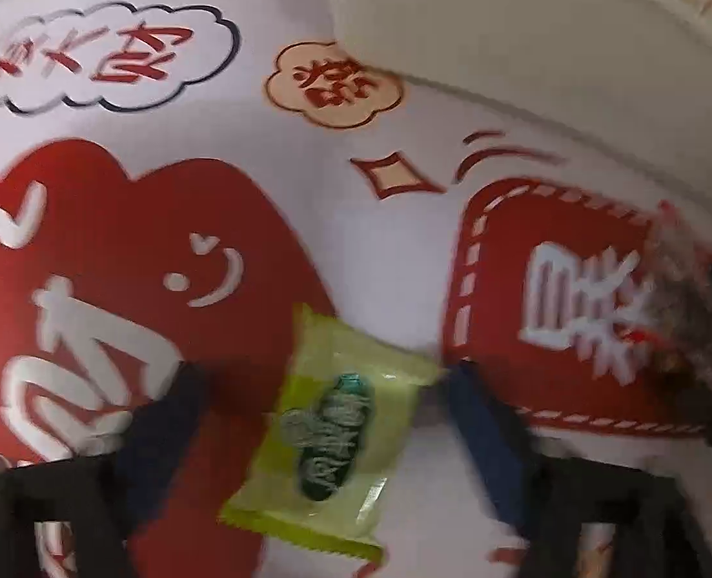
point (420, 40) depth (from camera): 12 cm
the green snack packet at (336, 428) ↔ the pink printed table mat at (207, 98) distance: 14 cm
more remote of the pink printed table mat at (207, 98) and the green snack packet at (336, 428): The pink printed table mat
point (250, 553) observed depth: 11 cm
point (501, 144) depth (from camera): 15 cm
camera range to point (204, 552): 11 cm
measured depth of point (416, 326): 13 cm
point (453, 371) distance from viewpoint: 12 cm
